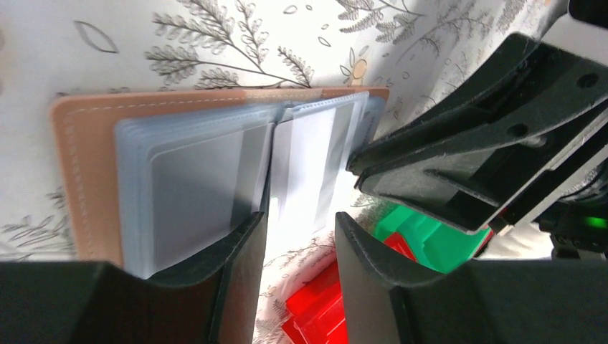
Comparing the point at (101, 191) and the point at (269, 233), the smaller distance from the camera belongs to the point at (101, 191).
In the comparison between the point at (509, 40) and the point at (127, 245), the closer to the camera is the point at (127, 245).
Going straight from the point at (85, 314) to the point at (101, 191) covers 7.4 centimetres.
